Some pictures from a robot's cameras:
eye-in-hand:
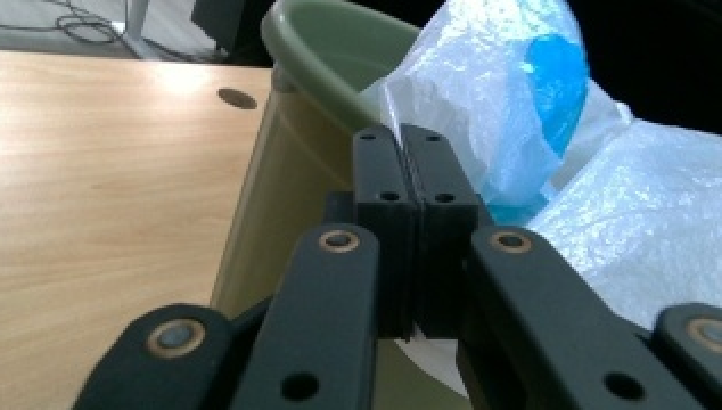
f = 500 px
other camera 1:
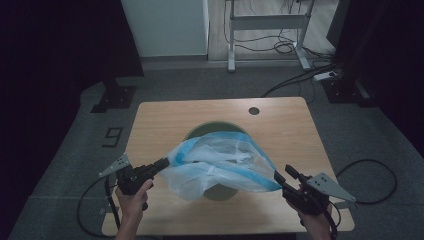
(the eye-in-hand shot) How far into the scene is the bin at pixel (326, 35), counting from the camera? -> 27.2 centimeters.
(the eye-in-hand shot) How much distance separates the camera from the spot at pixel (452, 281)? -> 8.9 centimeters.
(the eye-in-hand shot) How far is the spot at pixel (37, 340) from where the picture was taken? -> 25.7 centimeters.
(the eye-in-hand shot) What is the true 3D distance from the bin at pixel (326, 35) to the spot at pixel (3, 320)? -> 22.7 centimeters.
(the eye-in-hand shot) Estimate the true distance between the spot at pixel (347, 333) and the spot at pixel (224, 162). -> 42.8 centimeters.
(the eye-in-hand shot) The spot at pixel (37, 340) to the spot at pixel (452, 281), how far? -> 25.5 centimeters.
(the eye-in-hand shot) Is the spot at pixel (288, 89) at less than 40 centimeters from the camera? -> Yes.
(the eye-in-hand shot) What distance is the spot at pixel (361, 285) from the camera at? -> 6.8 centimeters.
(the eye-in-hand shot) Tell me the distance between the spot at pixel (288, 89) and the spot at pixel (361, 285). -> 12.9 centimeters.
